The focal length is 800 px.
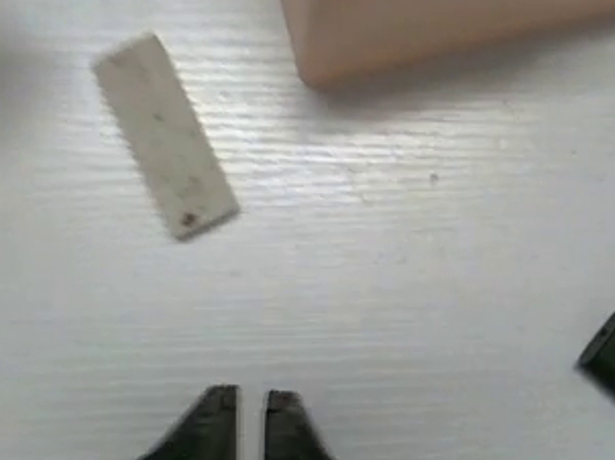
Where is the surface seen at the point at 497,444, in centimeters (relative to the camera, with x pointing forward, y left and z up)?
(23.8, -5.8, -6.5)

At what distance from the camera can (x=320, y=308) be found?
0.24 m

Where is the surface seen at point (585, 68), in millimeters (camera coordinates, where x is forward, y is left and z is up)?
(243, -81, 47)

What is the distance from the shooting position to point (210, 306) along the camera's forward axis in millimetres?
236

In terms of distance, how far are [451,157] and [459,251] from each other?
28 millimetres

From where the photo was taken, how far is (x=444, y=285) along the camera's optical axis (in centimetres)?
23.9

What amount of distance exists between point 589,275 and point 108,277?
14.3cm

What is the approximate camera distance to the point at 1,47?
236mm

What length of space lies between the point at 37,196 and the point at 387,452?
0.424ft

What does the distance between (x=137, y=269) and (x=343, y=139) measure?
0.07 metres

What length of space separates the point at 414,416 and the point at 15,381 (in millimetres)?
120

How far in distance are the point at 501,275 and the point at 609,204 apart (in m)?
0.04

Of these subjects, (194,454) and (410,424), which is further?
(410,424)

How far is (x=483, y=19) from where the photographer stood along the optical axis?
0.21 meters

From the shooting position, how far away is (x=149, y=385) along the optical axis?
0.23 meters

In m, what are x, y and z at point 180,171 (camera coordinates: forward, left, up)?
(0.227, 0.036, 0.016)

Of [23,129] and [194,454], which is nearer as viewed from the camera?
[194,454]

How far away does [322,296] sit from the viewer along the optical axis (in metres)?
0.24

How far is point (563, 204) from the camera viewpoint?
24.2 centimetres

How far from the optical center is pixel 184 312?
236 millimetres

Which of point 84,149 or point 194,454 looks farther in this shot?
point 84,149
